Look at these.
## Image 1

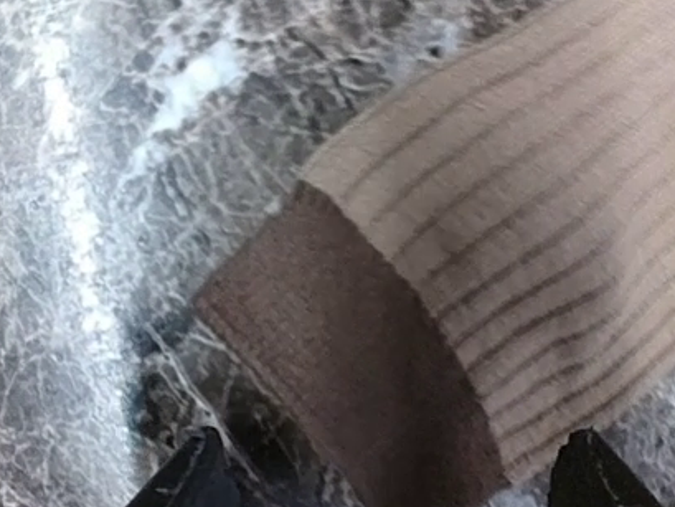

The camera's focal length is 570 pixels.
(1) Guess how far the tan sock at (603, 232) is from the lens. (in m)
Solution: Approx. 0.107 m
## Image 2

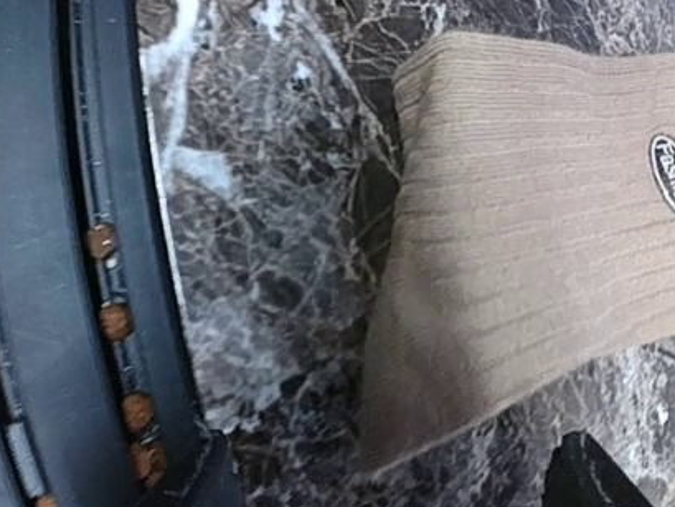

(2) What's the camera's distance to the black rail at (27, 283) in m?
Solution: Approx. 0.115 m
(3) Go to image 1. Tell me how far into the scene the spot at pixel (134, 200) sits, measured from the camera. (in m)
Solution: Approx. 0.097 m
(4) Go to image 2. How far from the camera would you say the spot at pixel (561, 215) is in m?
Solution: Approx. 0.138 m
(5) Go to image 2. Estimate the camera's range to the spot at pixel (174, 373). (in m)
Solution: Approx. 0.122 m
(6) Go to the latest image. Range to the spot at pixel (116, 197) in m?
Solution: Approx. 0.122 m
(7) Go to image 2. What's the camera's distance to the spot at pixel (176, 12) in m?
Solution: Approx. 0.126 m
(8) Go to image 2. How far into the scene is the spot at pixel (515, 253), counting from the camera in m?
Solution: Approx. 0.129 m
